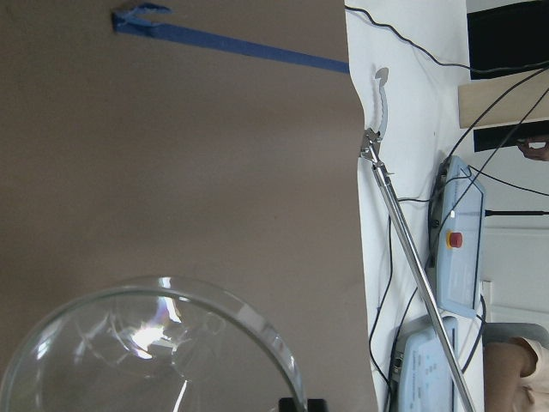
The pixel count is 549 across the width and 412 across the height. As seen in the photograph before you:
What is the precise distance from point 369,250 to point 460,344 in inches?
17.53

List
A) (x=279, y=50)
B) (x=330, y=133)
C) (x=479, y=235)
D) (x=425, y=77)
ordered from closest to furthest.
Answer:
1. (x=279, y=50)
2. (x=330, y=133)
3. (x=425, y=77)
4. (x=479, y=235)

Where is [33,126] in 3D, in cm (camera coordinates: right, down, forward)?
(-10.8, -3.6, 17.8)

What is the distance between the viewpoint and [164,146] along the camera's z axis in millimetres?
227

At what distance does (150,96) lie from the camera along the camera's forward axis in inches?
8.68

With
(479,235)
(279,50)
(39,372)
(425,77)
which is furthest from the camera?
(479,235)

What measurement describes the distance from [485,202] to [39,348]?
3.212ft

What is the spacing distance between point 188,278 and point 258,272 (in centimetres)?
6.6

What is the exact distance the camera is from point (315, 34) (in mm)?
332

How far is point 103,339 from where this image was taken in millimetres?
194

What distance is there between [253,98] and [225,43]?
0.04 metres

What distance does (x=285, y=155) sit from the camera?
302 mm

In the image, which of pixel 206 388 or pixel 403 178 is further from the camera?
pixel 403 178

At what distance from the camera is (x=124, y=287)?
19.6 centimetres

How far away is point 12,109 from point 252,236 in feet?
0.52

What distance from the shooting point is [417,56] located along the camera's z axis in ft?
2.22

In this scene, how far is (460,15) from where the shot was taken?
82.3 centimetres

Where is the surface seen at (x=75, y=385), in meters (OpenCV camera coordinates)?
(-0.093, 0.083, 0.185)

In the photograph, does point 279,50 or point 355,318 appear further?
point 355,318

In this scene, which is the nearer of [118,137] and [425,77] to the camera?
[118,137]

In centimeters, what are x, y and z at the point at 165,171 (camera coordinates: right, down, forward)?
(-6.2, -2.1, 22.7)

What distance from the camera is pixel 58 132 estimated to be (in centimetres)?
18.6

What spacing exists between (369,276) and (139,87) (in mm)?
452
